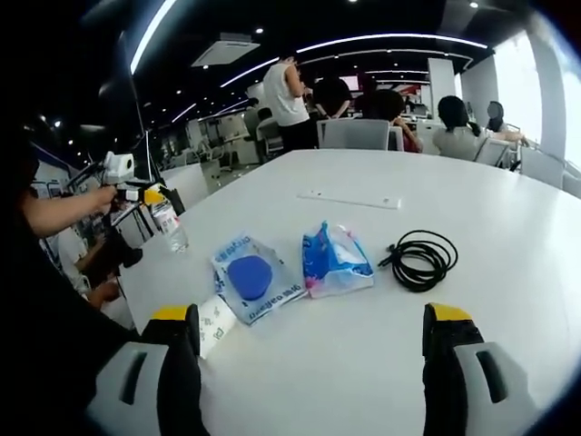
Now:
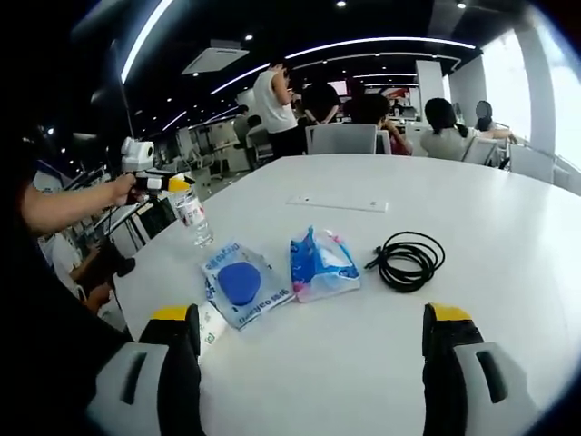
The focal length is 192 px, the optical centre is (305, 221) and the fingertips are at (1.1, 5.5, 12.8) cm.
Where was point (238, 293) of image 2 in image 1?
[248, 288]
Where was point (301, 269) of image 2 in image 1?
[313, 264]
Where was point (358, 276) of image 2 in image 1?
[371, 274]
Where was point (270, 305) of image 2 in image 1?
[281, 301]
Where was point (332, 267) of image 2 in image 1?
[347, 264]
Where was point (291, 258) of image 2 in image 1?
[304, 253]
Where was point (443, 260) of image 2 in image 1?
[456, 260]
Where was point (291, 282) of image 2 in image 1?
[304, 278]
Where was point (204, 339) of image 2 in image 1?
[212, 335]
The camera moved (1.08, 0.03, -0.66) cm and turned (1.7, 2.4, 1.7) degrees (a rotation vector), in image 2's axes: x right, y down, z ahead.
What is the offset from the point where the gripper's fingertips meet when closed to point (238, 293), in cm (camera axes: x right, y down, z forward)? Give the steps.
In image 1: (248, 288)
Lens distortion: small
Corrected for the turn = (248, 288) rotated by (-1.7, -2.4, -1.7) degrees = (241, 297)
Shift in y = 297 - 293 = 4 px, too small to triangulate
Depth ~ 31.2 cm
Right of the camera ~ -12.0 cm
Down from the camera ~ 13.0 cm
Offset = (right, down, depth) - fingertips = (-12.0, 13.0, 31.2) - (1.1, 5.5, 12.8) = (-13.1, 7.5, 18.4) cm
Would closing now pinch that exact spot? no
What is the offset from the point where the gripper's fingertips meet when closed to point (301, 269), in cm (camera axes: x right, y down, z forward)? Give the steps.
In image 1: (313, 264)
Lens distortion: small
Corrected for the turn = (313, 264) rotated by (-1.7, -2.4, -1.7) degrees = (306, 270)
Shift in x = 306 - 301 = 5 px, too small to triangulate
Depth ~ 33.4 cm
Right of the camera ~ -0.6 cm
Down from the camera ~ 8.5 cm
Offset = (right, down, depth) - fingertips = (-0.6, 8.5, 33.4) - (1.1, 5.5, 12.8) = (-1.7, 3.0, 20.6) cm
Would closing now pinch that exact spot? no
